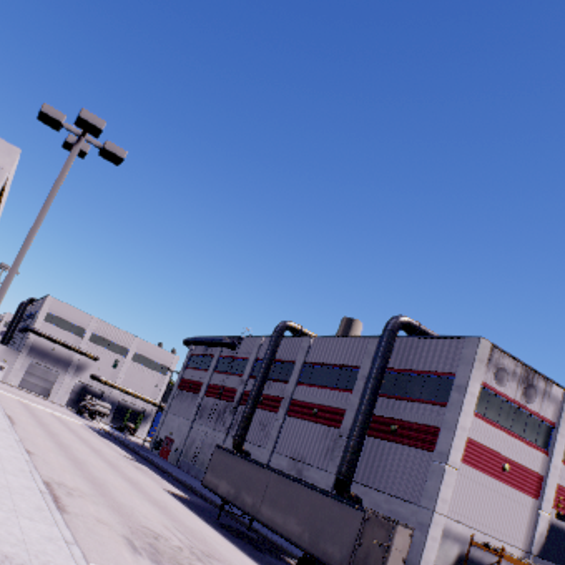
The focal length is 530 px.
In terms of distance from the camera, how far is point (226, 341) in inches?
2228

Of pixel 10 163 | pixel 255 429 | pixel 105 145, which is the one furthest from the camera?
pixel 255 429

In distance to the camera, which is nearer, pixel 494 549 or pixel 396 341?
pixel 494 549

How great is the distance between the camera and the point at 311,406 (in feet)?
138

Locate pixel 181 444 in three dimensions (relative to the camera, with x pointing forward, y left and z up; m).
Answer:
(55.63, 11.01, -17.44)

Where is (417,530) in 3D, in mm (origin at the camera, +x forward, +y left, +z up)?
(29685, -6867, -13229)

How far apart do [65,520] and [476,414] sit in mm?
23963

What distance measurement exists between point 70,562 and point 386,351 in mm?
26792

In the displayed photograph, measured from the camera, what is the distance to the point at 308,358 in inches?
1784

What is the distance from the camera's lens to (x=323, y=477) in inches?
1468

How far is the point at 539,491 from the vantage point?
34.5 meters

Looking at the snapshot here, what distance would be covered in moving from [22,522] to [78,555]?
76.2 inches

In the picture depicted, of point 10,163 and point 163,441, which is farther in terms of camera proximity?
point 163,441

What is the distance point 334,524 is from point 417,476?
9.66 meters

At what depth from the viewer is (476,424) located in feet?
106

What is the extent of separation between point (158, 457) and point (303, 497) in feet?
112

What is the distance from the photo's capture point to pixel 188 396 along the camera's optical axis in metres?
60.4

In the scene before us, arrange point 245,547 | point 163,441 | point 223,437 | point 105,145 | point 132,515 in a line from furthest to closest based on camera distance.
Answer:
point 163,441 → point 223,437 → point 245,547 → point 132,515 → point 105,145

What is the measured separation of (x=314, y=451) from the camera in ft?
129

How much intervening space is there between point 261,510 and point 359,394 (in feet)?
41.3

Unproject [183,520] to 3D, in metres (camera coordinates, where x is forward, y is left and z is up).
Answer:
(25.74, 5.02, -11.88)

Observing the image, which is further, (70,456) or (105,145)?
(70,456)

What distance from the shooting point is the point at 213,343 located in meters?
58.2
